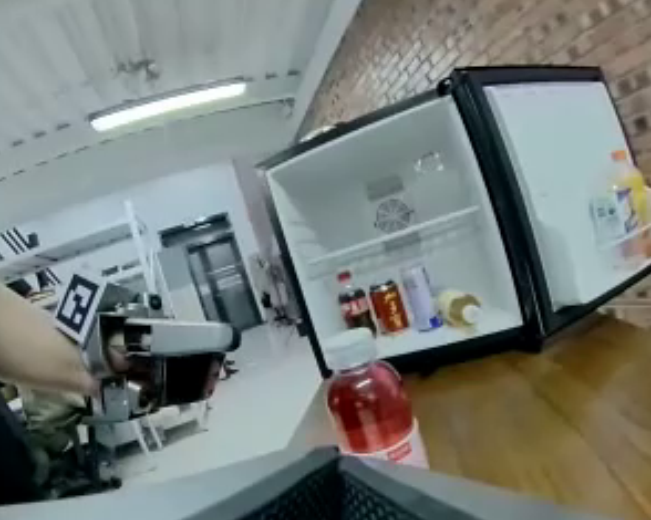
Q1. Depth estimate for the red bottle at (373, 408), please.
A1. 0.23 metres

